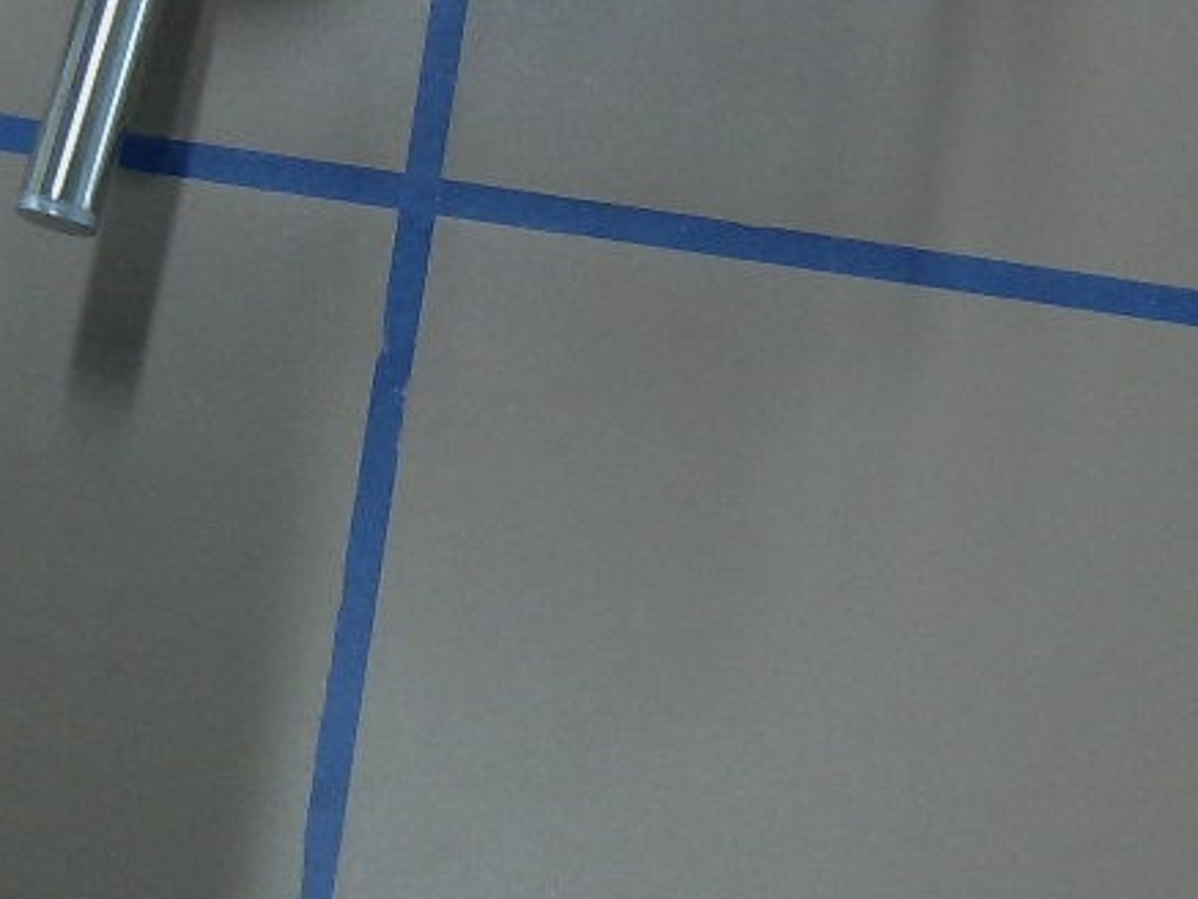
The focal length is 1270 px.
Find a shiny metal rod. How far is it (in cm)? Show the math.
Position in the image: (83, 124)
Endpoints: (75, 23), (144, 43)
Size in pixels = sqrt((144 - 75)**2 + (43 - 23)**2) = 72 px
Physical size ~ 1.6 cm
Depth = focal length * physical size / size in pixels = 1270 * 1.6 / 72 = 28.2 cm
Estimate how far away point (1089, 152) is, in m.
0.35
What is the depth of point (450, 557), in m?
0.34
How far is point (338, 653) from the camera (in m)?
0.34
